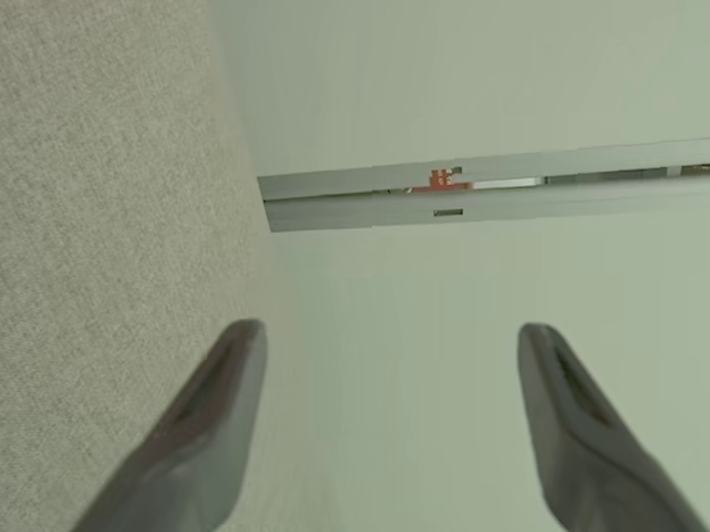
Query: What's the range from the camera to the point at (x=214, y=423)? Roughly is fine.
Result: 3 inches
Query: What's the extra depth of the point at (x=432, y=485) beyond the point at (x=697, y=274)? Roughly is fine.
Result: 10 inches
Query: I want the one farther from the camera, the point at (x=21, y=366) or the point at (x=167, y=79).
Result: the point at (x=167, y=79)
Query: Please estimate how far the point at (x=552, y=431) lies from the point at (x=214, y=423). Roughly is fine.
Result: 2 inches
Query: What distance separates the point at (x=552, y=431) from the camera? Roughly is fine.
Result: 3 inches
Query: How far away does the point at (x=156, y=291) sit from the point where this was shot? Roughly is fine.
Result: 11 inches
